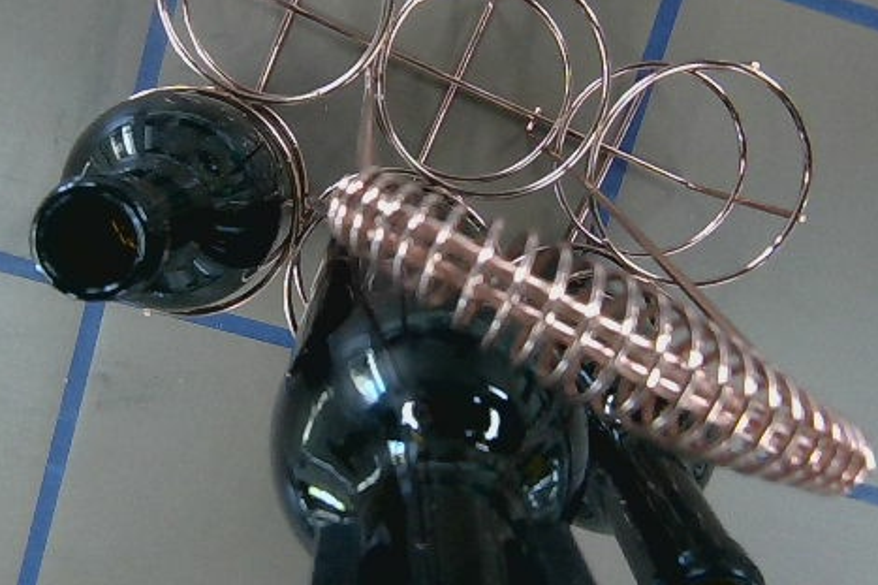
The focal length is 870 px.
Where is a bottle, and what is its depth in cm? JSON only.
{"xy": [151, 194], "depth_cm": 19.3}
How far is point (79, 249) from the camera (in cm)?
18.7
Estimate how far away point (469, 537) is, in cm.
13.7
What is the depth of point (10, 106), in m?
0.427
